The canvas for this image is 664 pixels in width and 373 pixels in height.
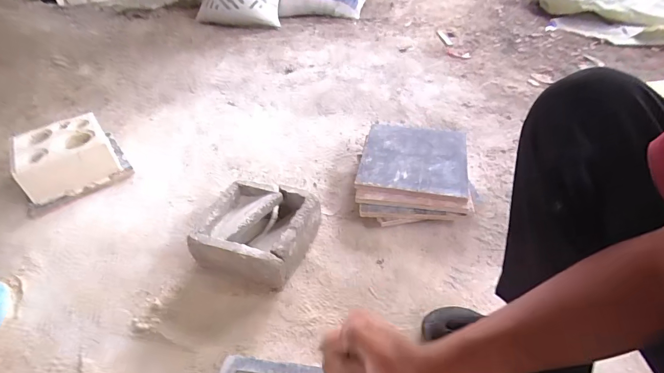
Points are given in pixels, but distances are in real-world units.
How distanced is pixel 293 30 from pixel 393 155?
3.516ft

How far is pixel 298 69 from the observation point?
4.653 feet

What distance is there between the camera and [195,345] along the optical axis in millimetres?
660

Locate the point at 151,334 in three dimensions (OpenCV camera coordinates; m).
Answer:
(-0.327, 0.269, 0.672)

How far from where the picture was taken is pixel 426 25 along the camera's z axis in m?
1.826

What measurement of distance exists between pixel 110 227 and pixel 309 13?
1416 mm

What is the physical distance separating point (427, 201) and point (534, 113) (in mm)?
366

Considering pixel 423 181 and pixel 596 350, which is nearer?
pixel 596 350

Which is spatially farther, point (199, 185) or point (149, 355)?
point (199, 185)

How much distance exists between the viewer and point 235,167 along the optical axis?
99.8 centimetres

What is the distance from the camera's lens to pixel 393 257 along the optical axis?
80.1 cm

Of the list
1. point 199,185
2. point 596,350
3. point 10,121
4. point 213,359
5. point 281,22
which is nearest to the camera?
point 596,350

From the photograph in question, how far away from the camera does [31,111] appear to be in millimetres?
1218

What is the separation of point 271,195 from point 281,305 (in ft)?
0.741

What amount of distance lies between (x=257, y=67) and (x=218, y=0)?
43.3cm

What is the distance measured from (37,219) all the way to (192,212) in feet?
1.108

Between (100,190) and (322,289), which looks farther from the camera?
(100,190)

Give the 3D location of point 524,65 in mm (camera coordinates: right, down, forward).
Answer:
(784, -493, 1509)

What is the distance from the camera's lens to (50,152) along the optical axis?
0.857 metres

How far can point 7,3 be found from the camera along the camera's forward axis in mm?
1748

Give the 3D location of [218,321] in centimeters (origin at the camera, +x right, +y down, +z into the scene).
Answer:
(-21.1, 25.1, 68.7)

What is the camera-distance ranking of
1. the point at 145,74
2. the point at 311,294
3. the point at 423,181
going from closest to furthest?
the point at 311,294, the point at 423,181, the point at 145,74

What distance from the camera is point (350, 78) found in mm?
1358
